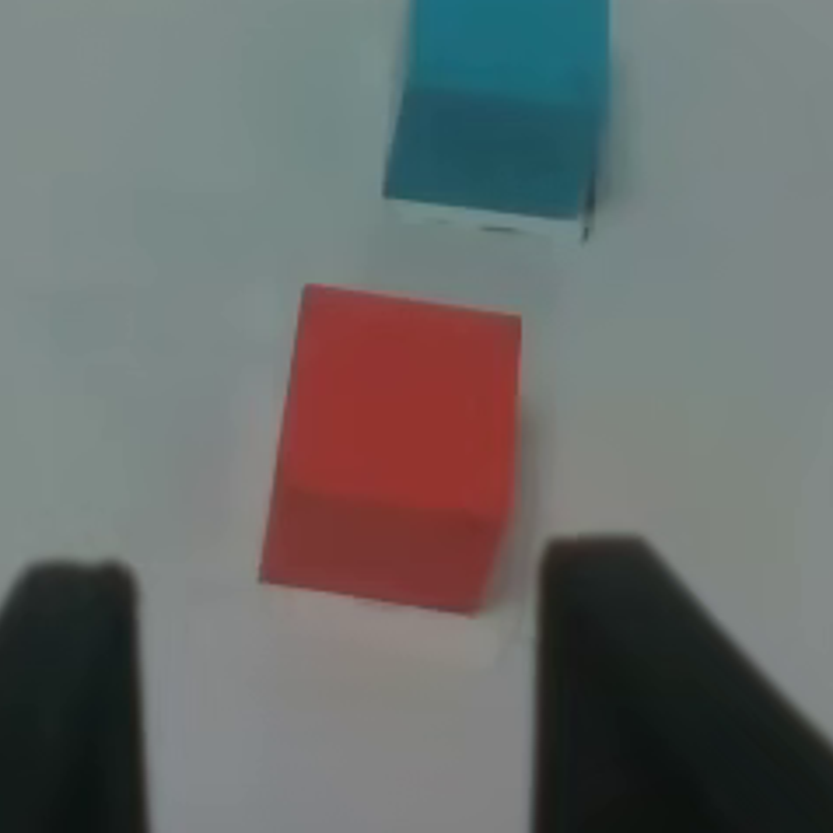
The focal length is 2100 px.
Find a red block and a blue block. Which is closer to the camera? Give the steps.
Red block: at (393, 481), depth ≈ 34.2 cm
Blue block: at (509, 61), depth ≈ 40.4 cm
Comparison: 34.2 < 40.4
Answer: red block
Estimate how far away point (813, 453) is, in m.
0.392
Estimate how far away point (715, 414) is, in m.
0.396
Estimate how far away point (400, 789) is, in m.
0.347
